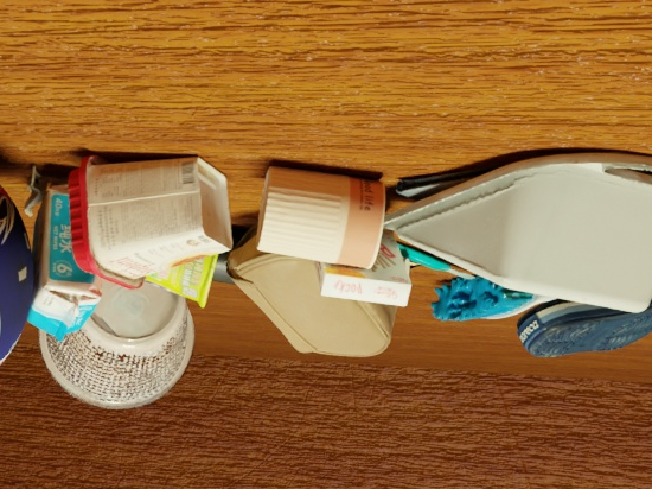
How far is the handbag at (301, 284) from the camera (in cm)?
124.0
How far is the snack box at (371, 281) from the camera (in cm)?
107.5
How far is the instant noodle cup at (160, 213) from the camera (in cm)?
101.4
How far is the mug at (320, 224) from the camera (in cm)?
101.0
